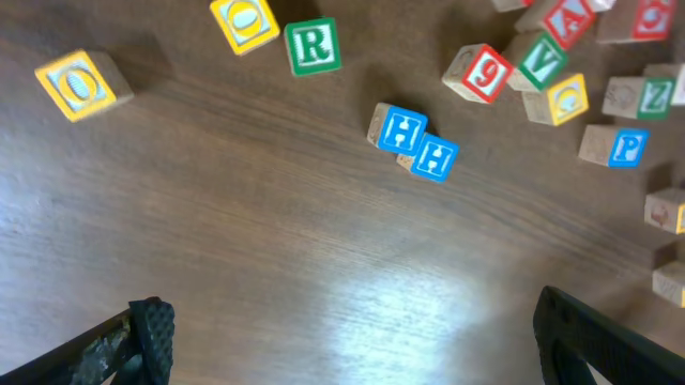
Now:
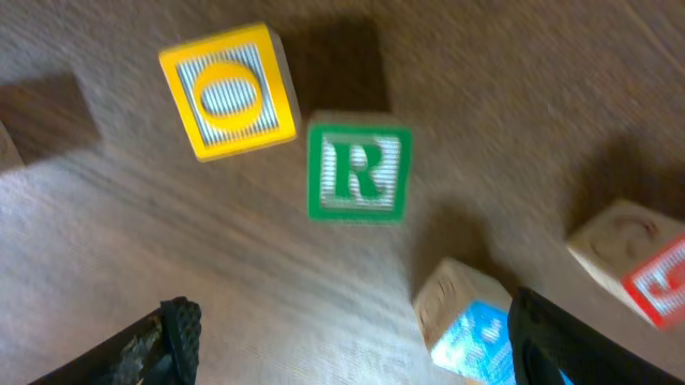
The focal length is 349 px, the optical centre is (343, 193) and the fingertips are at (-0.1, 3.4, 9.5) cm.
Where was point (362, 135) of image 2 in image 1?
[311, 26]
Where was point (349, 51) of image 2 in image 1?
out of view
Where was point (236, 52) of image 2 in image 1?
out of view
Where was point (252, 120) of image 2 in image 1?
[258, 29]
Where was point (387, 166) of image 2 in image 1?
[327, 40]
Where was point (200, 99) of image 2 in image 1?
[232, 23]
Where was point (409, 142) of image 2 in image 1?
[334, 24]
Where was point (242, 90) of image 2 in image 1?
[250, 14]
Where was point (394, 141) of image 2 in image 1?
[326, 26]
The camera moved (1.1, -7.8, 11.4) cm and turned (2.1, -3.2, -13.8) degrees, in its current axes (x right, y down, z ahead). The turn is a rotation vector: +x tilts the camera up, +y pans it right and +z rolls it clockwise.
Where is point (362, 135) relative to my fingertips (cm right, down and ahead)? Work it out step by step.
Match in image 1: (311, 26)
Lens distortion: small
Corrected for the turn = (311, 26) rotated by (-2.1, 3.2, 13.8) degrees = (369, 41)
Parallax in y = 41 - 135 = -94 px
Pixels from centre = 41 - 193 = -152 px
Depth = (focal length · move down - pixels from centre · move ahead) / parallax = (349 · (-7.8) - (-152) · 11.4) / (-94) = (-2722.2 - (-1732.8)) / (-94) = -989.4 / (-94) = 10.5 cm
Right of the camera = (x - centre x) · depth / focal length = (362 - 343) · 10.5 / 349 = 0.6 cm
Down from the camera = (y - centre y) · depth / focal length = (135 - 193) · 10.5 / 349 = -1.7 cm
Offset = (right, down, depth) - fingertips = (0.6, -1.7, 10.5) - (-0.1, 3.4, 9.5) = (0.7, -5.1, 1.0) cm
Between the fingers? no
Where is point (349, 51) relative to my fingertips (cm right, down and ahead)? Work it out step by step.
Match in image 1: out of view, so can't triangulate
Depth ≈ 12.2 cm
Right of the camera = (x - centre x) · depth / focal length = (349 - 343) · 12.2 / 349 = 0.2 cm
Down from the camera = (y - centre y) · depth / focal length = (51 - 193) · 12.2 / 349 = -5.0 cm
Offset = (right, down, depth) - fingertips = (0.2, -5.0, 12.2) - (-0.1, 3.4, 9.5) = (0.3, -8.4, 2.7) cm
Between the fingers? no
